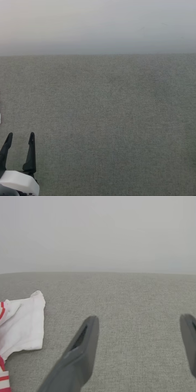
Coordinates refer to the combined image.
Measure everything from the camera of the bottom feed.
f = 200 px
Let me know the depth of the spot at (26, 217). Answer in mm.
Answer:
579 millimeters
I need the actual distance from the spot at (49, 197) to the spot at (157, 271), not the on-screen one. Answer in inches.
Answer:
13.9 inches
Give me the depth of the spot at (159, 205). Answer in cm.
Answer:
51.4 centimeters
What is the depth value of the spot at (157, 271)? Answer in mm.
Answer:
614 millimeters
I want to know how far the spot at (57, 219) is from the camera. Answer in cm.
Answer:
57.1 centimeters
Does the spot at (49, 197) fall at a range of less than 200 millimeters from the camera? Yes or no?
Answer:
no
